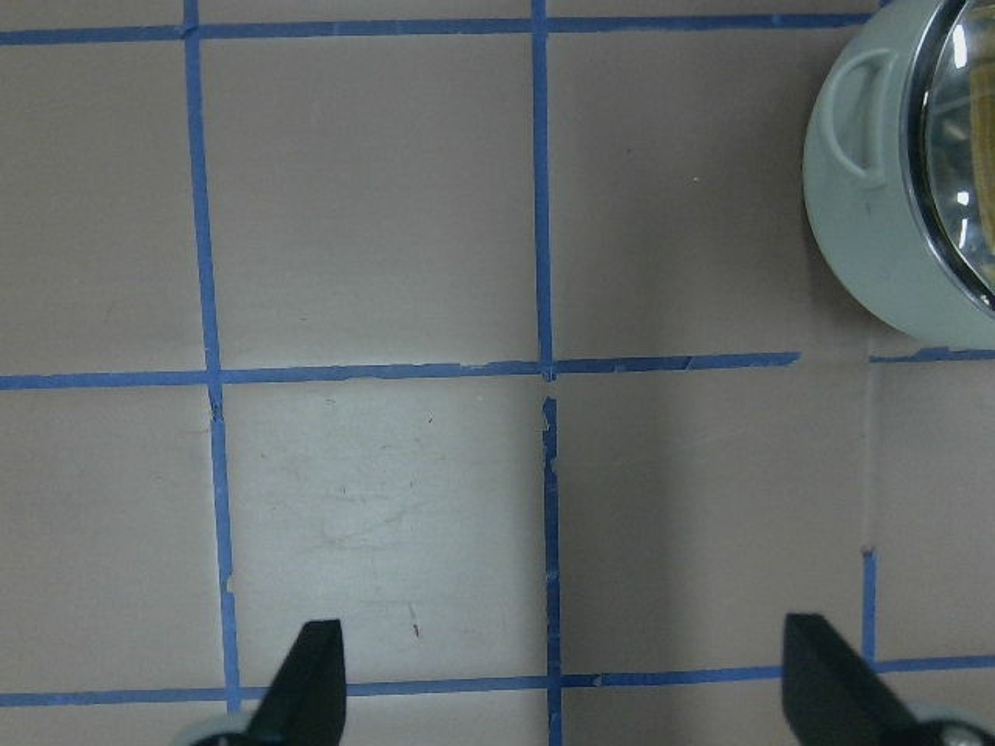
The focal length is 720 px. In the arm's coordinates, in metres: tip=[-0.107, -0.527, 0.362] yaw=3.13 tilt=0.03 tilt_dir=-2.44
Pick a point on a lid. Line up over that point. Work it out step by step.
Lid: pixel (958, 115)
Where the gripper would land: (507, 412)
Offset right in the image ≈ 0.235 m
Offset up in the image ≈ 0.173 m
Image right, in the arm's axes = (cos(yaw), sin(yaw)) = (cos(3.13), sin(3.13)) = (-1.000, 0.012)
Image up, in the arm's axes = (-sin(yaw), cos(yaw)) = (-0.012, -1.000)
Move = offset right · image right + offset up · image up = 0.235 · (-1.000, 0.012) + 0.173 · (-0.012, -1.000) = (-0.237, -0.170) m
New position = tip + move = (-0.107, -0.527) + (-0.237, -0.170) = (-0.344, -0.697) m
Distance to move = √((-0.237)² + (-0.170)²) = 0.292 m
Lined up already (within 0.02 m)? 0.292 ≥ 0.02, so no
